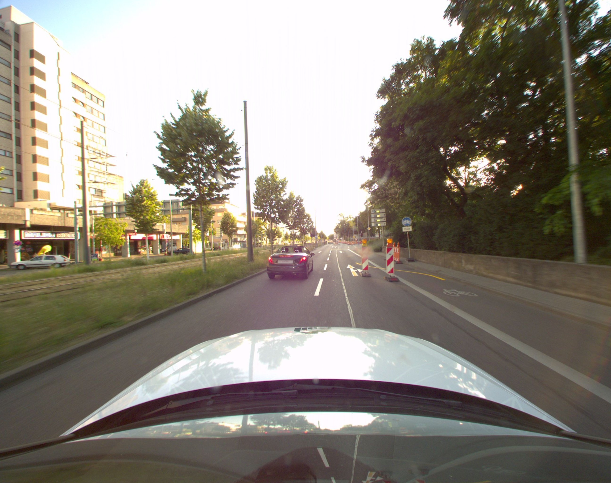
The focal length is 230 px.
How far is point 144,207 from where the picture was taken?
18.9 metres

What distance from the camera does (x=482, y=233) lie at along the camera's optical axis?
10543 millimetres

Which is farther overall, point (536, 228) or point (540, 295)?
point (536, 228)

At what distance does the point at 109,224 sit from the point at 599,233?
4363 centimetres

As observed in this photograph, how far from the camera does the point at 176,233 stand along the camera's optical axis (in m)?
55.6

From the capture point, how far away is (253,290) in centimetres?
734

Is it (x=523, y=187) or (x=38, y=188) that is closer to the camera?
(x=523, y=187)

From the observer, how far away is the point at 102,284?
768 cm

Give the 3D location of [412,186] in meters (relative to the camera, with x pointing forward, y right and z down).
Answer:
(11.25, 5.07, -2.59)

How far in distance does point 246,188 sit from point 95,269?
10.7m

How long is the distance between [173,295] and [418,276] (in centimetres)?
883

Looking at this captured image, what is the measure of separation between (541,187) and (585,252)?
235 centimetres

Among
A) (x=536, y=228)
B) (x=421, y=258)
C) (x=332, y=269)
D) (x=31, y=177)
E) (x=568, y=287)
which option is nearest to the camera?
(x=568, y=287)

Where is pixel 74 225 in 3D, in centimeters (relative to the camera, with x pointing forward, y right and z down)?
(2800, -2882, -172)

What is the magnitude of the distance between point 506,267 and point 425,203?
998cm

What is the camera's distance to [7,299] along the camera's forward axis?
21.7 feet

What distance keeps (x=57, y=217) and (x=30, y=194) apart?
13.6m

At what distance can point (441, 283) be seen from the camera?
805cm

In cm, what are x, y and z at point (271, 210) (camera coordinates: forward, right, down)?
(1807, -299, -232)

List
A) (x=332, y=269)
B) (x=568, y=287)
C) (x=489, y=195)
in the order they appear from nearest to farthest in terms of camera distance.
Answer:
(x=568, y=287), (x=489, y=195), (x=332, y=269)

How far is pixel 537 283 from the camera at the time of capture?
20.3ft

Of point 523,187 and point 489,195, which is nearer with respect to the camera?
point 523,187

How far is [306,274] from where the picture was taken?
9363 mm
